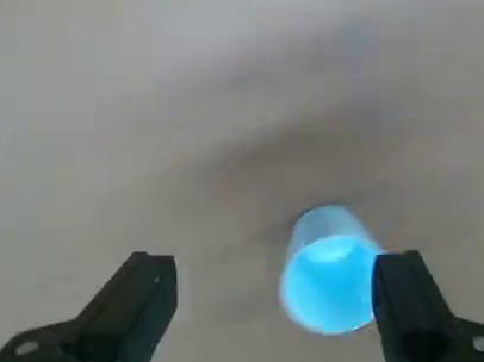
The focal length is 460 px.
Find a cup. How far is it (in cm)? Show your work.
Pixel: (326, 278)
Edges: (321, 334), (338, 205)
Span in the image = sqrt((338 - 321)^2 + (334 - 205)^2) = 130 px
Real span: about 10.4 cm
Depth = focal length * real span / span in the image = 460 * 10.4 / 130 = 36.8 cm
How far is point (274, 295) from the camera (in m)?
0.415
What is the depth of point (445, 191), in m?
0.406
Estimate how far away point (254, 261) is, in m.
0.407
